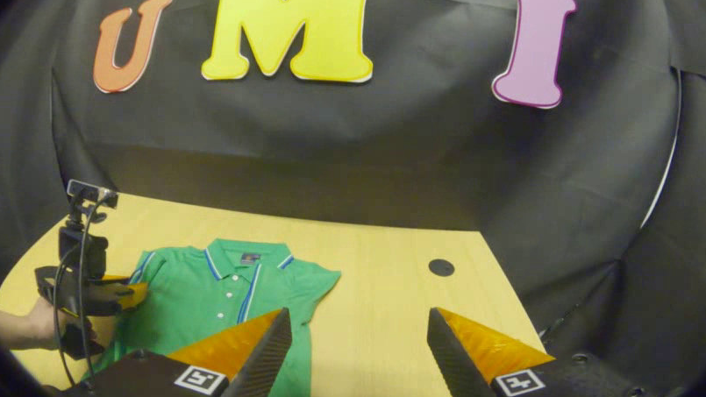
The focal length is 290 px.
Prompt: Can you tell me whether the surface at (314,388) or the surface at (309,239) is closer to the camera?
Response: The surface at (314,388), I think.

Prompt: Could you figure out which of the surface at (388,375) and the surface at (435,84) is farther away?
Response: I think the surface at (435,84).

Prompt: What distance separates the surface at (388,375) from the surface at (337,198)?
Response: 0.403 m

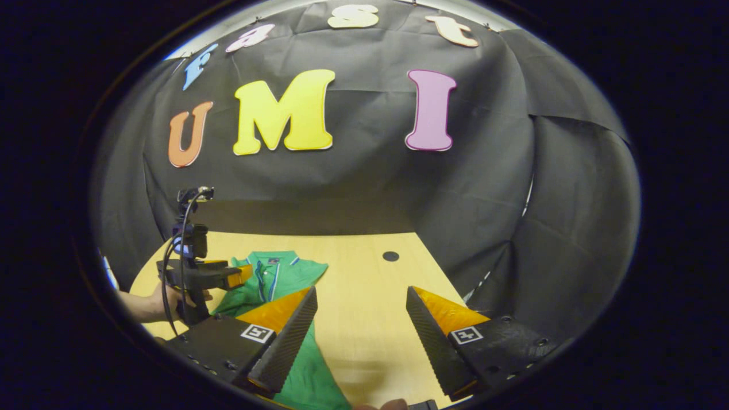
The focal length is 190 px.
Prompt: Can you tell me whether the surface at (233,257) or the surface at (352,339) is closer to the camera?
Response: The surface at (352,339), I think.

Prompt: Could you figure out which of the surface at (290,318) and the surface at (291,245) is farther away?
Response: I think the surface at (291,245).

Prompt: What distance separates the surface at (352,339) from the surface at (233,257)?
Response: 0.430 m

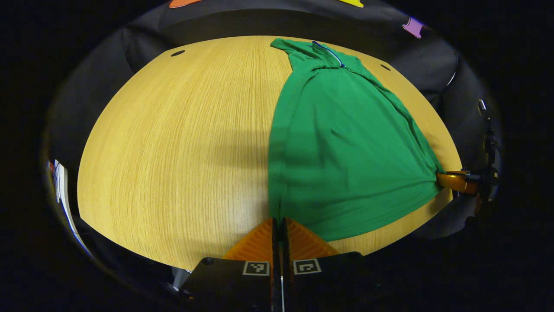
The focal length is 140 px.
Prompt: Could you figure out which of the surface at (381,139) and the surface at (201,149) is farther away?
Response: I think the surface at (381,139).

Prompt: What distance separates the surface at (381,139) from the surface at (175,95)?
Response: 0.410 m

